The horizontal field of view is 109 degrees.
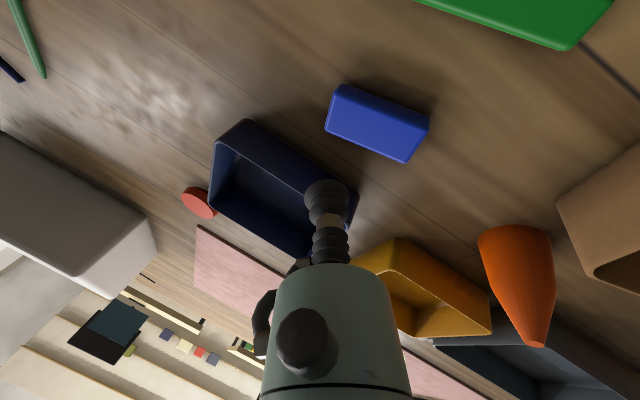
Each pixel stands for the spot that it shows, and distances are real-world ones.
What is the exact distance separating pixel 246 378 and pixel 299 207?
19.005 ft

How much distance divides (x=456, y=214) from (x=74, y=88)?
0.466m

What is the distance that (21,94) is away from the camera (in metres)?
0.347

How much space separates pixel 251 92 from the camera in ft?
0.653

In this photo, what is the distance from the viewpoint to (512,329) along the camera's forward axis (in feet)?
0.823

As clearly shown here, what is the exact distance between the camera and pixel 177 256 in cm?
67.6

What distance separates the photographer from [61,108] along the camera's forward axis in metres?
0.333

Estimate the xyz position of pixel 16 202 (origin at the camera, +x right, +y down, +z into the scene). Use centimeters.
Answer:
(-56.4, 0.5, 42.6)

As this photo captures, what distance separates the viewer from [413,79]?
14.8 cm

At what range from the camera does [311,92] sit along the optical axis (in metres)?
0.179

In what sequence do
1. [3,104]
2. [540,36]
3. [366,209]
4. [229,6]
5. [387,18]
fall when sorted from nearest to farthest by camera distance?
[540,36] → [387,18] → [229,6] → [366,209] → [3,104]

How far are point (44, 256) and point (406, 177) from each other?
0.614 m

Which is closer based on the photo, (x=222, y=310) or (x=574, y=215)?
(x=574, y=215)

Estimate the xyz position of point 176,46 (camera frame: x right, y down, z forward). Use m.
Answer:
(-0.122, -0.130, 0.194)

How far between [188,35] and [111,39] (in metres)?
0.096

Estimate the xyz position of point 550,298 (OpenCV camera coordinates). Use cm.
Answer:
(16.3, 7.0, 16.2)

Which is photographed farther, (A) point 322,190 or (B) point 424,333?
(B) point 424,333

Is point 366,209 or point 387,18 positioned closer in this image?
point 387,18

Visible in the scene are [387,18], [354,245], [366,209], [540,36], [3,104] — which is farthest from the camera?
[3,104]

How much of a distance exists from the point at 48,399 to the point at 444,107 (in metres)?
6.178

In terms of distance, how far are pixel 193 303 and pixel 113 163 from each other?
1103 millimetres

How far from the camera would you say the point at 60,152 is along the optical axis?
1.473ft

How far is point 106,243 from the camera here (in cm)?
45.4
